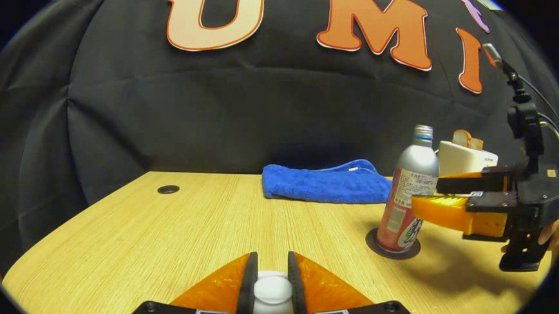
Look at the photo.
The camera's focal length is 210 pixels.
Figure out whether the bottle at (x=408, y=194) or the white lid at (x=272, y=291) is nearer the camera.
the white lid

Is the coaster at (x=377, y=248) less than 400 mm away from where the picture was taken?
yes

Give me the range from the camera to the wooden table at (x=178, y=233). [millimetres]
~279 mm

